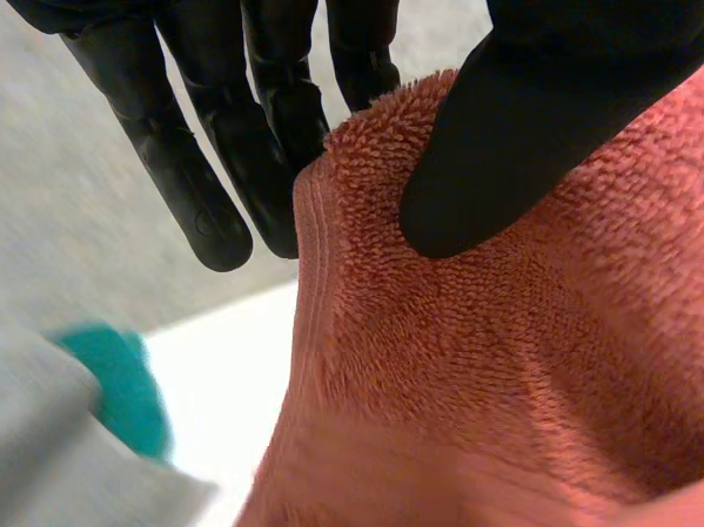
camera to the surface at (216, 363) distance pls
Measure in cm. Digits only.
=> 48.7
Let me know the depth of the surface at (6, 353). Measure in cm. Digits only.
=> 31.8
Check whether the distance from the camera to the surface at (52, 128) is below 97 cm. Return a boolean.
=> true
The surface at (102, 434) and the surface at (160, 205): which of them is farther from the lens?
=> surface at (160, 205)
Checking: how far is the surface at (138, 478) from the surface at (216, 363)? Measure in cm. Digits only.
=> 20.4
